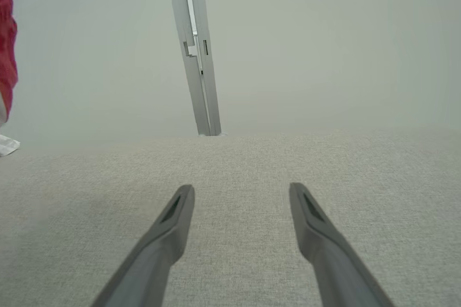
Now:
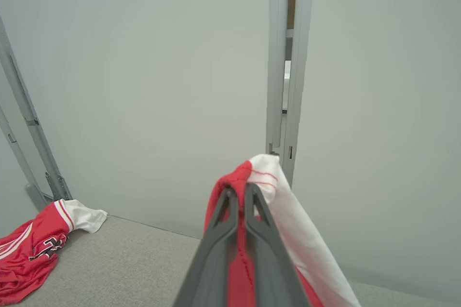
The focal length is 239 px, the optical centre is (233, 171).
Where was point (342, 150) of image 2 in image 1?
[251, 33]
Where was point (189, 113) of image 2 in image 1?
[94, 27]
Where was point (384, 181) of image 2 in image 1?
[292, 57]
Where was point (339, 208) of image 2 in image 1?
[261, 97]
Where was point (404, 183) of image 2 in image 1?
[308, 54]
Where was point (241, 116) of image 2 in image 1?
[149, 17]
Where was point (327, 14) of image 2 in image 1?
out of view
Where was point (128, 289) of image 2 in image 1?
[52, 170]
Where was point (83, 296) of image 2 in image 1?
[0, 186]
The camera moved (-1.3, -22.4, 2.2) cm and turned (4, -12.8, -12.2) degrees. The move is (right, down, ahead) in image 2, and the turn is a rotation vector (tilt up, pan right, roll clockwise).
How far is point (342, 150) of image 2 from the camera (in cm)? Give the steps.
In image 1: (251, 33)
Lens distortion: small
Without the rotation = (251, 33) rotated by (-4, 12.8, 12.2) degrees = (333, 60)
Disparity in y = 60 - 150 = -90 px
Pixels from centre = 60 - 171 = -111 px
Depth = (focal length * move down - pixels from centre * move ahead) / disparity = (239 * (-22.4) - (-111) * 2.2) / (-90) = (-5353.6 - (-244.2)) / (-90) = -5109.4 / (-90) = 56.8 cm
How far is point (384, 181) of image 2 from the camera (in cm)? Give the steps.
In image 1: (292, 57)
Lens distortion: small
Without the rotation = (292, 57) rotated by (-4, 12.8, 12.2) degrees = (373, 89)
Disparity in y = 89 - 181 = -92 px
Pixels from centre = 89 - 171 = -82 px
Depth = (focal length * move down - pixels from centre * move ahead) / disparity = (239 * (-22.4) - (-82) * 2.2) / (-92) = (-5353.6 - (-180.4)) / (-92) = -5173.2 / (-92) = 56.2 cm
